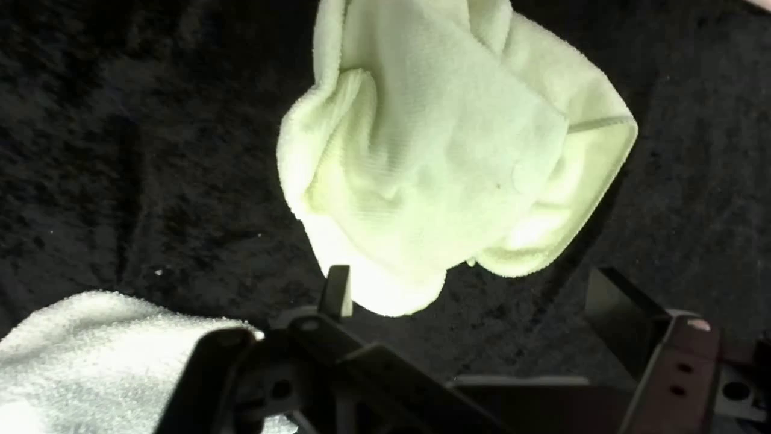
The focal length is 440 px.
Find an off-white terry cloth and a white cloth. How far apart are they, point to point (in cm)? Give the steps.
Off-white terry cloth: pixel (459, 130), depth ≈ 21.7 cm
White cloth: pixel (94, 354), depth ≈ 26.8 cm
Offset in the image plane ≈ 24.7 cm
Depth offset = 26.8 − 21.7 = 5.1 cm
Total distance = √(offset in the image plane² + depth offset²) = √(24.7² + 5.1²) = 25.2 cm
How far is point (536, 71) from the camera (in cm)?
23.5
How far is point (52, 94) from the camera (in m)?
0.258
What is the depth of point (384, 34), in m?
0.204
